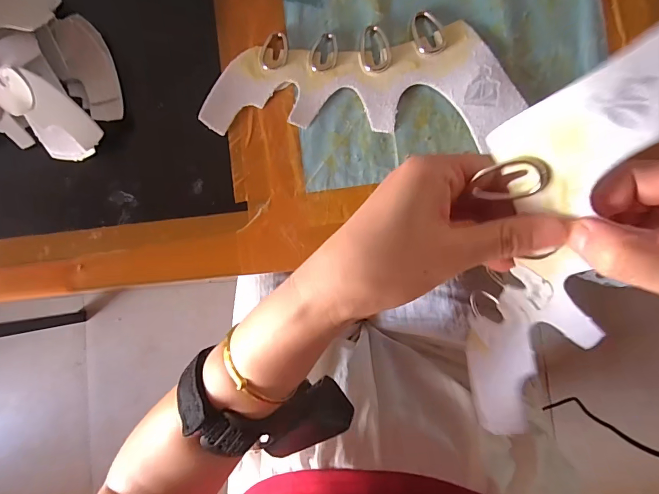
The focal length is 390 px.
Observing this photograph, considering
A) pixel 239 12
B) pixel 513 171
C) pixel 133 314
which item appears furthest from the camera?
pixel 133 314

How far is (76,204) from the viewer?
288 mm

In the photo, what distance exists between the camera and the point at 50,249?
286 mm

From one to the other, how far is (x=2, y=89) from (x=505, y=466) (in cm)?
48.7

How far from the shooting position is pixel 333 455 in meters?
0.33

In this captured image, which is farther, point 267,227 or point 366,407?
point 366,407

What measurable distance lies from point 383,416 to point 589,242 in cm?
24.2

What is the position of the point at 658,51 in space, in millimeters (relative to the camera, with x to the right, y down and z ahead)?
(121, -72, 143)

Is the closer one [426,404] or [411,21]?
[411,21]

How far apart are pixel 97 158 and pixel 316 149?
6.43 inches

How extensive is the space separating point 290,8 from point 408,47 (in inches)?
3.52

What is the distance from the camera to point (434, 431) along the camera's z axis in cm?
34.6

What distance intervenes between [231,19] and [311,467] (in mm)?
362

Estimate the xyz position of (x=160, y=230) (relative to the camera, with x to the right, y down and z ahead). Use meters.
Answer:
(-0.122, -0.012, 0.279)

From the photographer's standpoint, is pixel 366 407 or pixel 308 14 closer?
pixel 308 14

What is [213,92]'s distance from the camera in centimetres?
27.0

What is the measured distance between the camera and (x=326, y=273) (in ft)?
0.60

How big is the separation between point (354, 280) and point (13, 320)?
1.06 meters

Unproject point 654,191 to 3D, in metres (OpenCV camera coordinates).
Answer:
(0.146, -0.025, 0.175)

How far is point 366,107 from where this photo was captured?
0.859 ft

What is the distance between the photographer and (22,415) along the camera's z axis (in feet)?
3.64

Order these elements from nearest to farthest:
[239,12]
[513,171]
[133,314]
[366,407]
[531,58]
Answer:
[513,171]
[531,58]
[239,12]
[366,407]
[133,314]

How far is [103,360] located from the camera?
1.06 m
